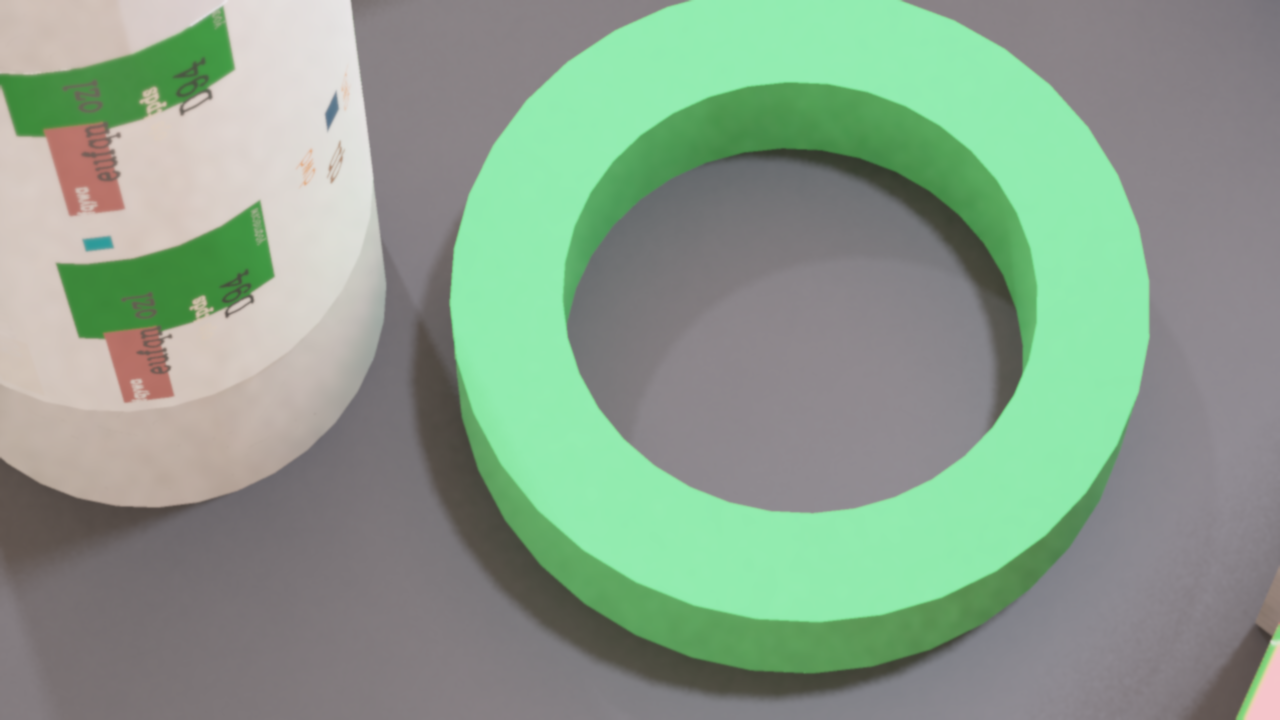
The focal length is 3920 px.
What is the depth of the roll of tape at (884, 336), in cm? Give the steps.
True size ≈ 11.0 cm
Opposite edges: (454, 336), (1148, 336)
Size in the image = 1148 - 454 = 694 px
Distance from the camera = focal length × true size / size in the image = 3920 × 11.0 / 694 = 62.1 cm
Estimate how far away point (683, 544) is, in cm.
60.9
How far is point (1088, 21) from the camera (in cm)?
67.4
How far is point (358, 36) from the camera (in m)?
0.672
